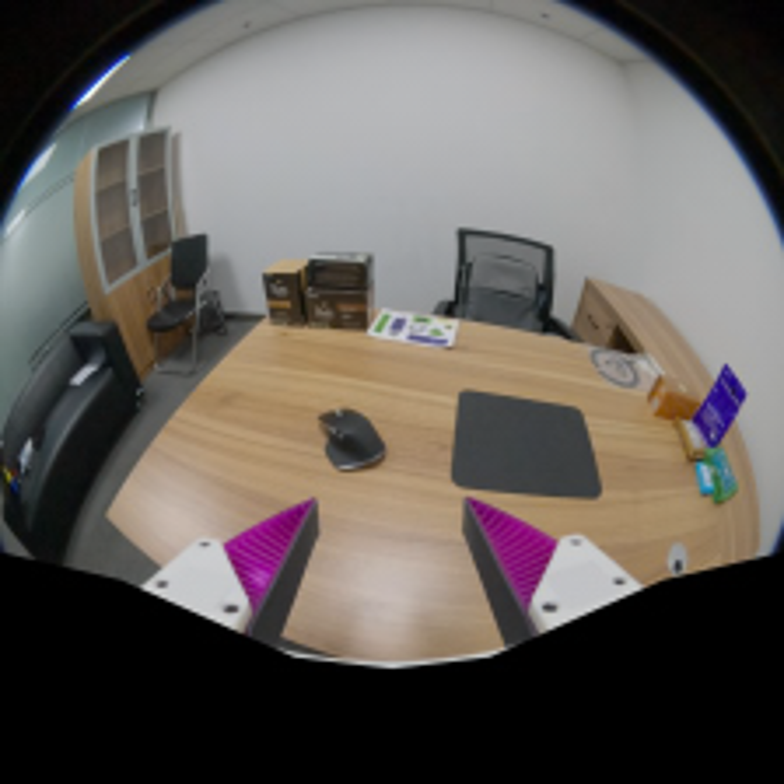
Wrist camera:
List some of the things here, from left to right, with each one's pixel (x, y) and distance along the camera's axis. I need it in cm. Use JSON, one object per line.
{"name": "black chair", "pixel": [187, 292], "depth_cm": 197.9}
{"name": "brown cardboard box", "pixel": [285, 285], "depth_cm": 64.6}
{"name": "brown cardboard box", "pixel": [327, 309], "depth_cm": 68.0}
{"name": "black computer mouse", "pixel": [351, 446], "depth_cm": 42.7}
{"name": "black chair", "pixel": [498, 278], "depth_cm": 103.8}
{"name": "black mouse pad", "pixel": [502, 442], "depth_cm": 46.3}

